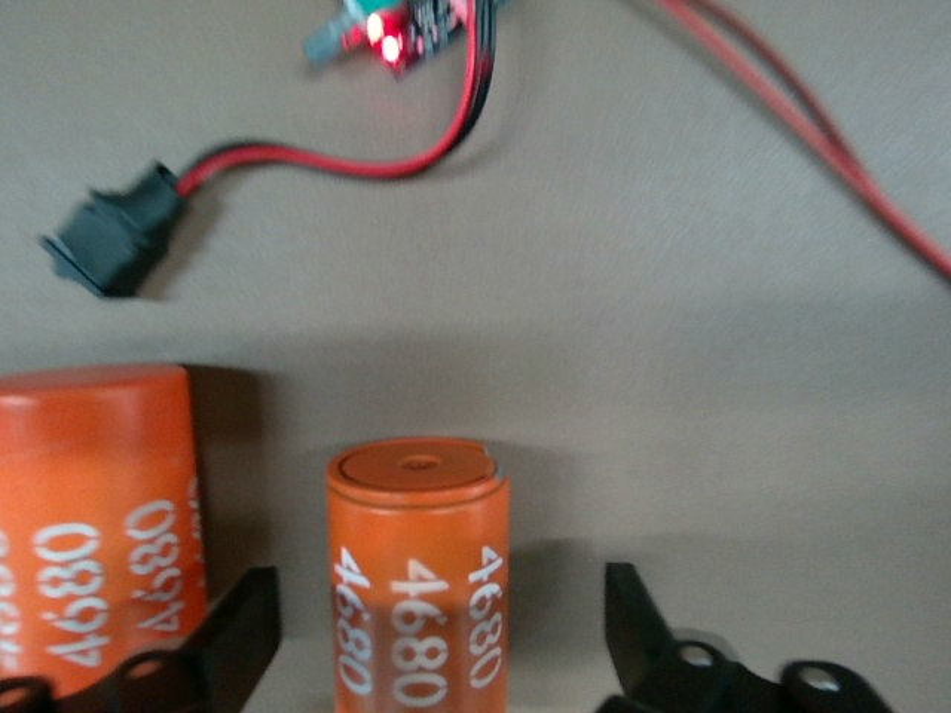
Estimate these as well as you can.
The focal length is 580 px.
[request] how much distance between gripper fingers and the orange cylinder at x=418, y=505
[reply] I'd put it at 5.1 cm.
